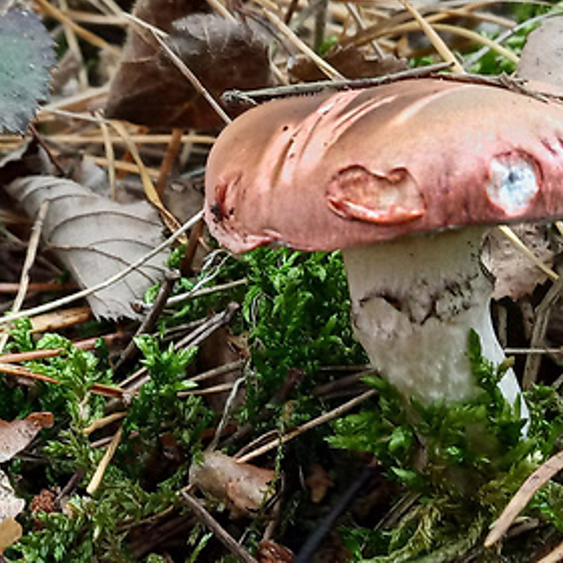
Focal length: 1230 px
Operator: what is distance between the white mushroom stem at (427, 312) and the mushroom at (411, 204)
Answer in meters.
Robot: 0.03
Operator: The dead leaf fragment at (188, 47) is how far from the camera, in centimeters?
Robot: 25
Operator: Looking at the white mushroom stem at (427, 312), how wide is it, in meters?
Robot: 0.02
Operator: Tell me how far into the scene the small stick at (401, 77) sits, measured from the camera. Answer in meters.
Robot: 0.19
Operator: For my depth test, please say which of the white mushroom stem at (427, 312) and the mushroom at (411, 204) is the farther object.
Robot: white mushroom stem
